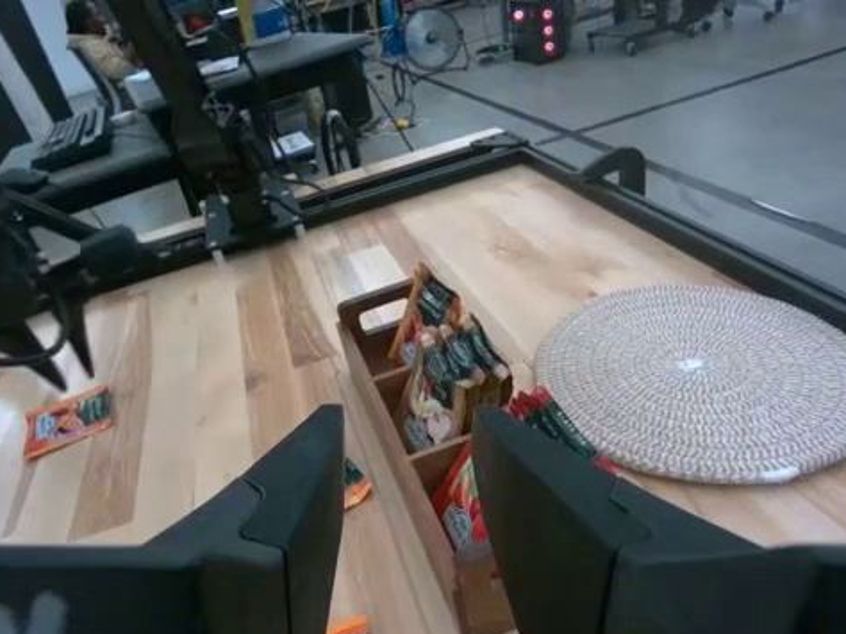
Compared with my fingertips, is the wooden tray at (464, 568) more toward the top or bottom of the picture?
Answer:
Bottom
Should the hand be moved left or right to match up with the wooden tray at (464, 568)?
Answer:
Right
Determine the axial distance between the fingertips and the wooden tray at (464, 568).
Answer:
Approximately 10.0 centimetres
